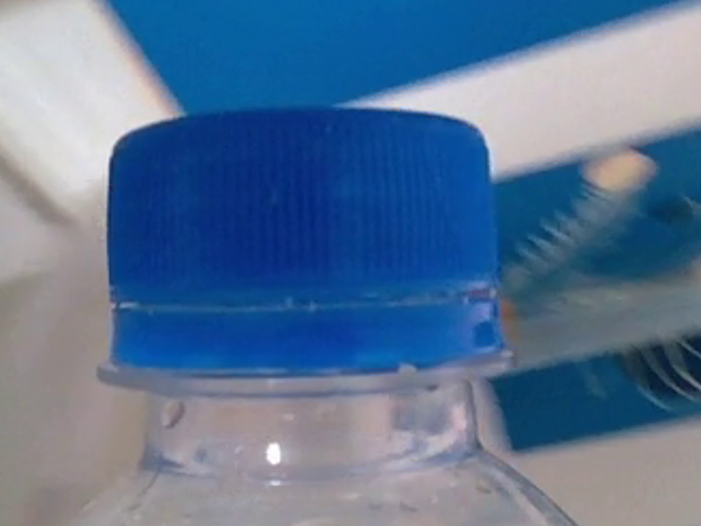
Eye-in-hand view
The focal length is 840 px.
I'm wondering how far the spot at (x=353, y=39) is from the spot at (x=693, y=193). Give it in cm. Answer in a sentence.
My estimate is 36.3 cm.
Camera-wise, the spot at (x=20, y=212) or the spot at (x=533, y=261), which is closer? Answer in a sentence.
The spot at (x=20, y=212) is nearer the lens.
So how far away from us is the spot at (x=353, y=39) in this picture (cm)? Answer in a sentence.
That's 58.3 cm.
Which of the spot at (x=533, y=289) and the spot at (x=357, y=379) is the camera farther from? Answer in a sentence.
The farther one is the spot at (x=533, y=289).
